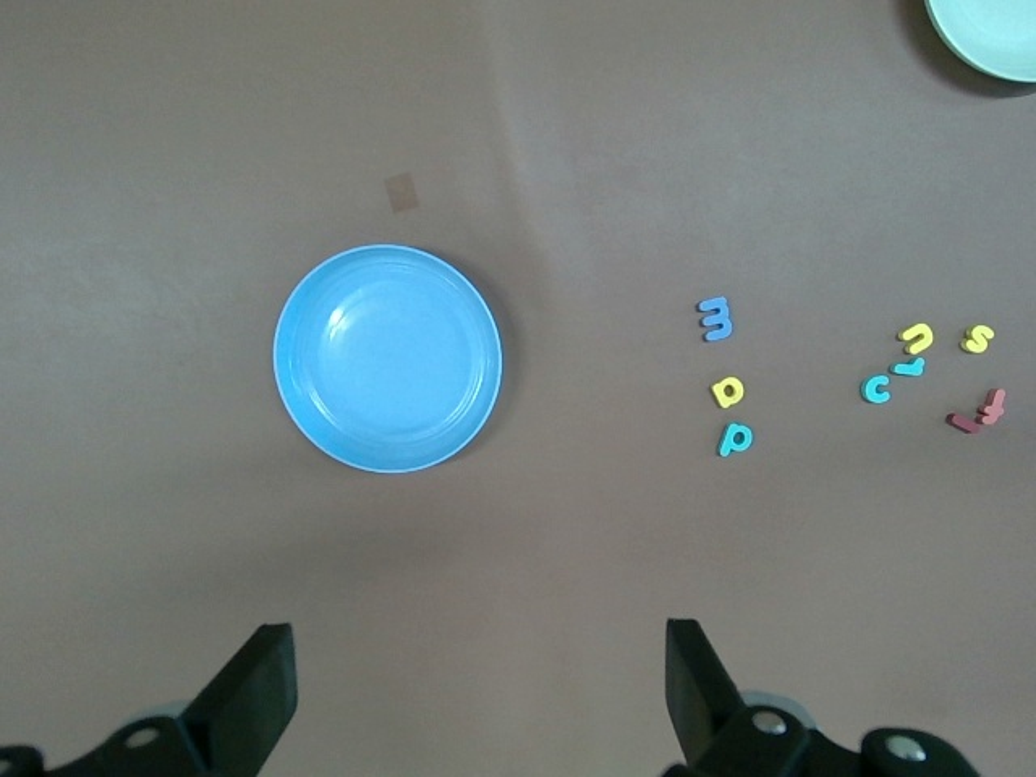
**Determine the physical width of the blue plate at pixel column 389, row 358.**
20.0 cm

